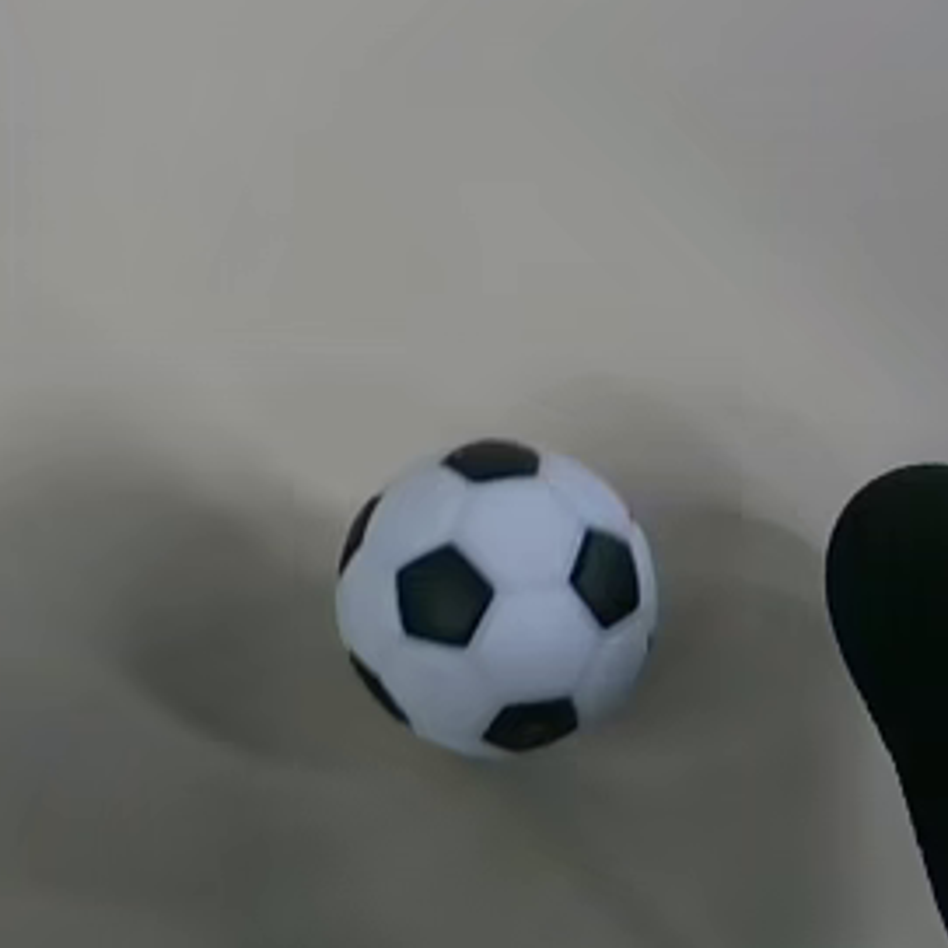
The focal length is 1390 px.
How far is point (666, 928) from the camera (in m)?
0.096
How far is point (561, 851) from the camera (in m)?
0.099
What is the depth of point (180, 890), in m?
0.099
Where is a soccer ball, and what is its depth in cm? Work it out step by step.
Pixel: (498, 585)
Edge pixels: (355, 671), (640, 528)
Span in the image = √((640 − 355)² + (671 − 528)²) = 319 px
Physical span ≈ 2.2 cm
Depth = focal length × physical span ÷ span in the image = 1390 × 2.2 ÷ 319 = 9.6 cm
